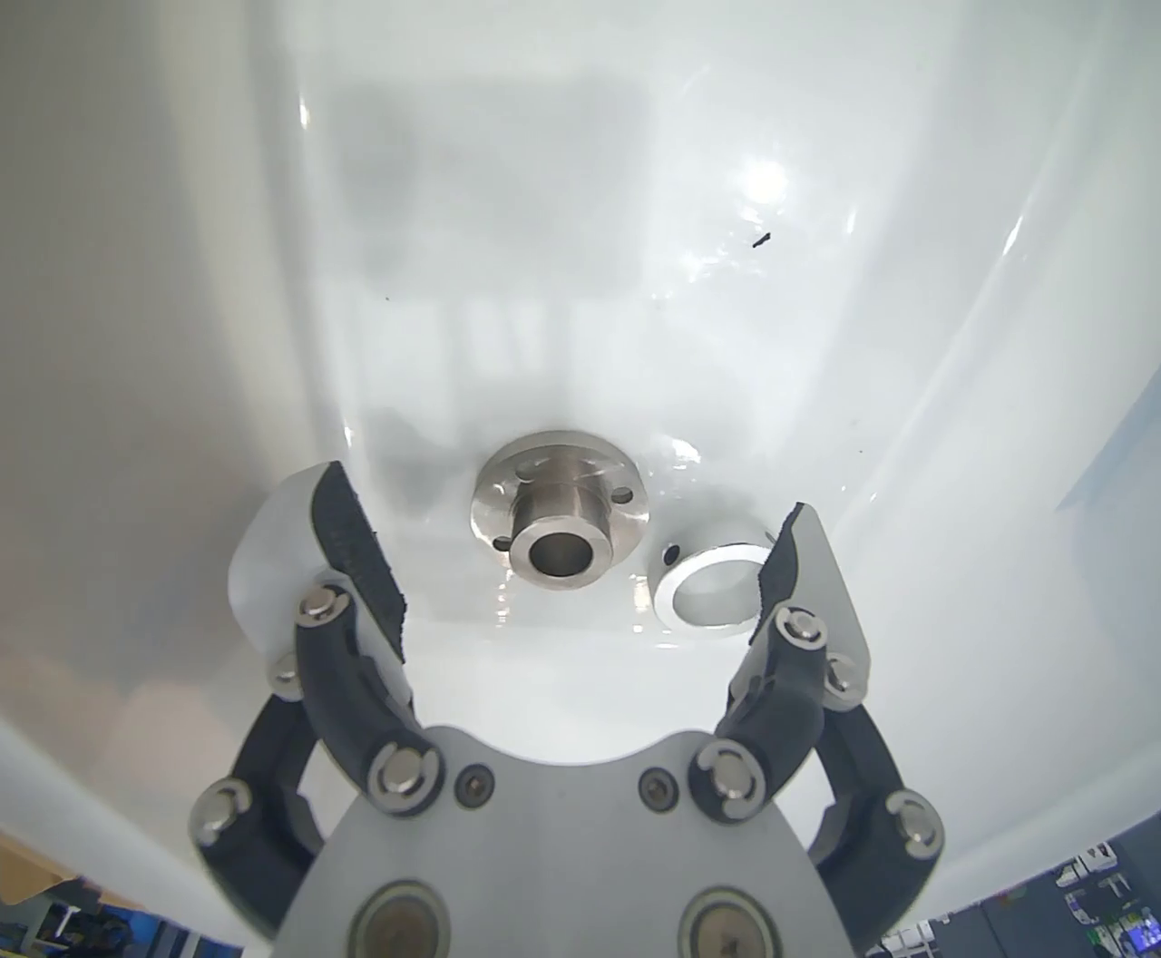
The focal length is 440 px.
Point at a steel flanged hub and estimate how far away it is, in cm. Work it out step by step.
Location: (560, 509)
Edge pixels: (508, 559), (617, 447)
Size in the image = sqrt((617 - 508)^2 + (559 - 447)^2) = 156 px
Physical size: about 4.5 cm
Depth = focal length * physical size / size in the image = 440 * 4.5 / 156 = 12.7 cm
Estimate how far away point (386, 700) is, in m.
0.07
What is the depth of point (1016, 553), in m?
0.17
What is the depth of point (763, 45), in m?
0.08
